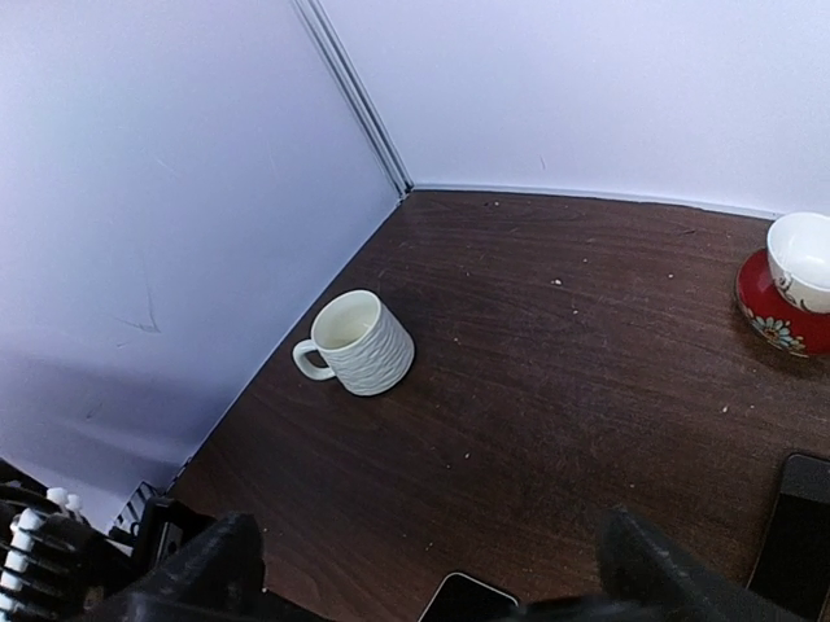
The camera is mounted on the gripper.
If the camera were rotated 180 degrees about its viewing axis, would the white mug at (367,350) appear to the left of the gripper? Answer: no
Which vertical line of a 3x3 composition grid lies closer to the red bowl at (796,331): left or right? Answer: right
